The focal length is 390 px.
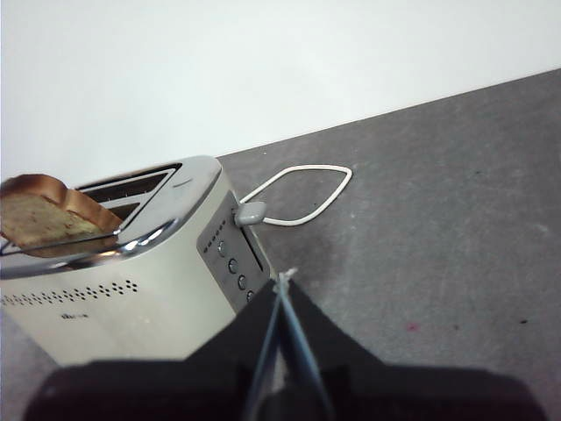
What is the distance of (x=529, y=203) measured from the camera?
1.434 ft

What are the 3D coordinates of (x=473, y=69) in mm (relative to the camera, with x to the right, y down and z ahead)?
(329, -247, 702)

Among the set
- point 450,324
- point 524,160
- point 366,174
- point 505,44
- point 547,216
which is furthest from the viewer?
point 505,44

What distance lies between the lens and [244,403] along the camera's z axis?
0.220 ft

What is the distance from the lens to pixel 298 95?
2.591 feet

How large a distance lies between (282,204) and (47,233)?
1.161 ft

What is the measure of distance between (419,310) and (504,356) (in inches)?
3.13

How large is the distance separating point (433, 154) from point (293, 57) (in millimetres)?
332

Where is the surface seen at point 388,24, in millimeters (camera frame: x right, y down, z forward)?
(175, -320, 686)

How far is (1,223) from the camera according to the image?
321 millimetres

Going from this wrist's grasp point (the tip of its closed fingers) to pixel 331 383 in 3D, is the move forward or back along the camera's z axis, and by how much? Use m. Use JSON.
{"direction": "back", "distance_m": 0.067}

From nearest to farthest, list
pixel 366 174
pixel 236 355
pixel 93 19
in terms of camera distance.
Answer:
pixel 236 355, pixel 366 174, pixel 93 19

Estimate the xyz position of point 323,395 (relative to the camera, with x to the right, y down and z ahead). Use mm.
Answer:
(7, 33, 72)

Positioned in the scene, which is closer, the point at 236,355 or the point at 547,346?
the point at 236,355

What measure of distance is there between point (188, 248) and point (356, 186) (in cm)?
34.2

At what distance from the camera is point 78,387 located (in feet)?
0.173

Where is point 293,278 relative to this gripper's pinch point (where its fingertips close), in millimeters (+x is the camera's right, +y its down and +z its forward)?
(7, 57, 339)

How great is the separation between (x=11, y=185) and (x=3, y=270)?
82mm

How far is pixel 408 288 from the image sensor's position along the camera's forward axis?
1.310ft

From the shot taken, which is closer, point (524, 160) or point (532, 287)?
point (532, 287)

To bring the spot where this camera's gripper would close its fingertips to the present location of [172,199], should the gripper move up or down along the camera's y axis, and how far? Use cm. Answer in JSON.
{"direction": "up", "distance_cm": 3.4}

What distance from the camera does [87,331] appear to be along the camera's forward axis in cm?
35.3

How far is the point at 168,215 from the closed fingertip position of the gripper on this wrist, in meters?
0.203

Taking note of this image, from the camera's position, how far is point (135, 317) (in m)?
0.324

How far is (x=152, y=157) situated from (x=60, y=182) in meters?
0.654

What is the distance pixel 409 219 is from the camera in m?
0.485
